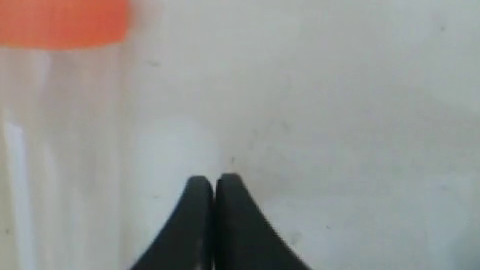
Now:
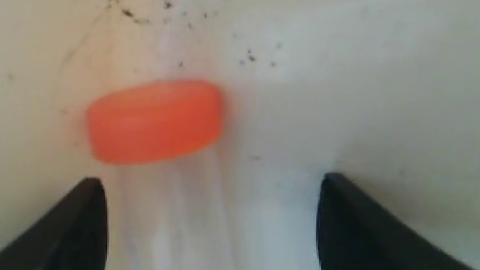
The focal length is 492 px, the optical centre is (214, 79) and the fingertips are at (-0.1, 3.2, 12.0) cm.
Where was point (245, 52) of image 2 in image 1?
out of view
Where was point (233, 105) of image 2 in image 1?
[141, 7]
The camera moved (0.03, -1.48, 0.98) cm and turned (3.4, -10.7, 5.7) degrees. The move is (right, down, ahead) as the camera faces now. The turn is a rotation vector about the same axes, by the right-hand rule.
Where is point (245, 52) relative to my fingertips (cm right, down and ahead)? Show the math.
In image 1: out of view, so can't triangulate
Estimated depth ~ 11.7 cm
Right of the camera = (x - centre x) * depth / focal length = (245 - 214) * 11.7 / 492 = 0.7 cm
Down from the camera = (y - centre y) * depth / focal length = (52 - 79) * 11.7 / 492 = -0.6 cm
Offset = (right, down, depth) - fingertips = (0.7, -0.6, 11.7) - (-0.1, 3.2, 12.0) = (0.8, -3.8, -0.3) cm
Between the fingers? no
